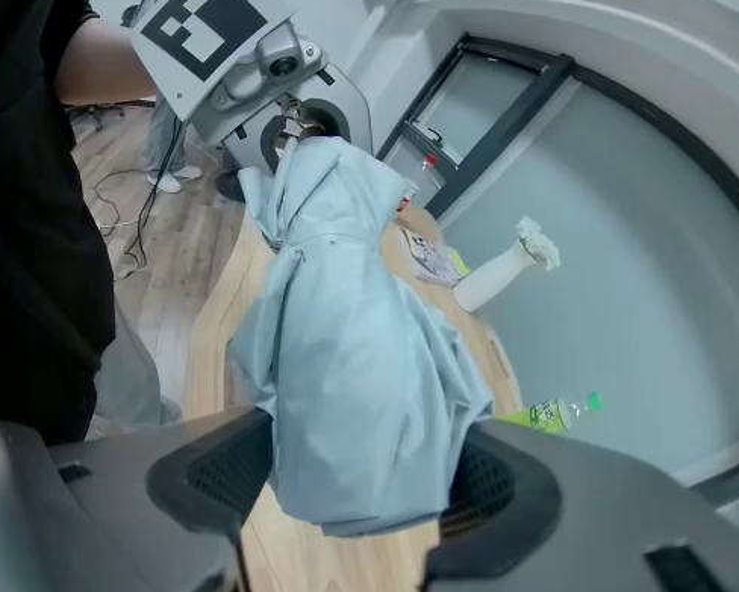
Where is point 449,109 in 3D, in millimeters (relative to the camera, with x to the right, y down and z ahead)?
(593, -1335, 1361)

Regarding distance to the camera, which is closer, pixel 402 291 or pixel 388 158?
pixel 402 291

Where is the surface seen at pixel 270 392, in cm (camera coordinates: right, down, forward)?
(-3.8, 3.8, 8.0)

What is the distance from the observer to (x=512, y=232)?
3.300 ft

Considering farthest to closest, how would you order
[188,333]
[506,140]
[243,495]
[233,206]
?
[233,206] → [506,140] → [188,333] → [243,495]

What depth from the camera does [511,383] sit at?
60.9 centimetres

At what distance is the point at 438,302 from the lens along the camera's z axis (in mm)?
608

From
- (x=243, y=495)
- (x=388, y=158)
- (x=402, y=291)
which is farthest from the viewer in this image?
(x=388, y=158)

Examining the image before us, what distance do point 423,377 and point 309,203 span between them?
0.10m

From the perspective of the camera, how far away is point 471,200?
1197 mm

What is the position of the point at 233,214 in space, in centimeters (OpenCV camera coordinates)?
(-87.5, -54.3, 130.3)

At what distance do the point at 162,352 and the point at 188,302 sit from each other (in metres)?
0.27

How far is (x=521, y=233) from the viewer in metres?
0.53

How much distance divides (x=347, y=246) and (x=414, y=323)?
47 mm

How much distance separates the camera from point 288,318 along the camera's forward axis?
91 mm

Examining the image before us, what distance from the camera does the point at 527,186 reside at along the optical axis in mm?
942

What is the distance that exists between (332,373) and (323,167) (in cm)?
10.7

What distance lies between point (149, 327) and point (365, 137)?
1.12 m

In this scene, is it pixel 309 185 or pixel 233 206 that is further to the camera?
pixel 233 206

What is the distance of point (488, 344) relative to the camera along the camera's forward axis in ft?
2.12

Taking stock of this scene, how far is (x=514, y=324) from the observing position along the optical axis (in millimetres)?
963

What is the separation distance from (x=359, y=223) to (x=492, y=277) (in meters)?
0.60

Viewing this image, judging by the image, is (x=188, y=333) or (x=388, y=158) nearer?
(x=188, y=333)
